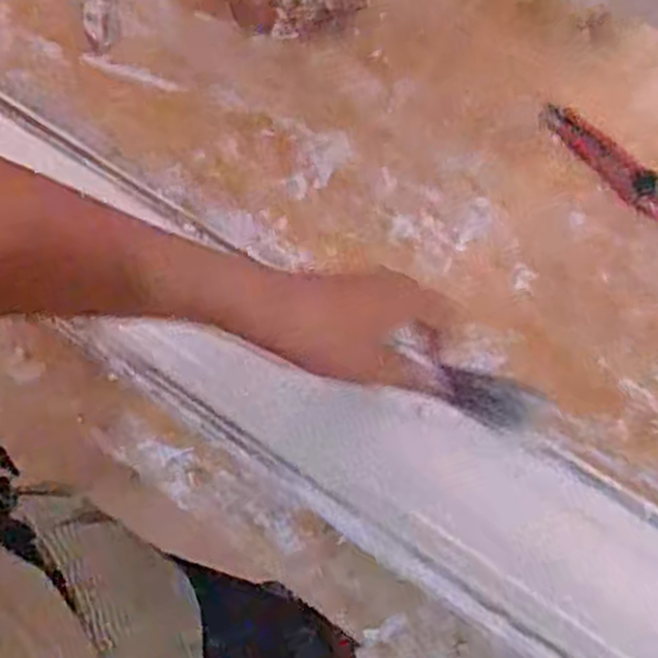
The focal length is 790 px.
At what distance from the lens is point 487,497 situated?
532 mm

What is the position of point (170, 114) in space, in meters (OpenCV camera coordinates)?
(-0.145, -0.197, 0.718)

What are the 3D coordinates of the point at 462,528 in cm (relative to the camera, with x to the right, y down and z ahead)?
(8.8, 13.0, 52.6)

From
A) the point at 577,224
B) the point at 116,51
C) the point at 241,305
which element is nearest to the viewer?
the point at 241,305

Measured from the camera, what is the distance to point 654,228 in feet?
2.197

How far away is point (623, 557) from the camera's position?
520 mm

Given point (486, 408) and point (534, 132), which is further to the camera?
point (534, 132)

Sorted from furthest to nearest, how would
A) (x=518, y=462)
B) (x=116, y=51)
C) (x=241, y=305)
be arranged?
(x=116, y=51)
(x=518, y=462)
(x=241, y=305)

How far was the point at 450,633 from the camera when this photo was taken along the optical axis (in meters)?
0.543

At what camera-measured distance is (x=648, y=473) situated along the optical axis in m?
0.585

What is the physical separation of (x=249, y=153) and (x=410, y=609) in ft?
1.315

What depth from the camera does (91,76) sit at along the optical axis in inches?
28.80

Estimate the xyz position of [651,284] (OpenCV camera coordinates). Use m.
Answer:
(0.272, -0.037, 0.659)

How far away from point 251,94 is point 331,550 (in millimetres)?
411

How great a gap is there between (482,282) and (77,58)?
433 millimetres

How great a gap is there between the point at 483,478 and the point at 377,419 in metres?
0.082

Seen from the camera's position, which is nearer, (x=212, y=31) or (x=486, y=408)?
(x=486, y=408)

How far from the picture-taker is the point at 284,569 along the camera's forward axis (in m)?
0.568

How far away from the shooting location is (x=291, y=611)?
563 mm

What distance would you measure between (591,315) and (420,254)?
5.86 inches

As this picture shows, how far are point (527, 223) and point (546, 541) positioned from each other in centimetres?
27.5

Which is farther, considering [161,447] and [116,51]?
[116,51]

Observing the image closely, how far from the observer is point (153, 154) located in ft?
2.306
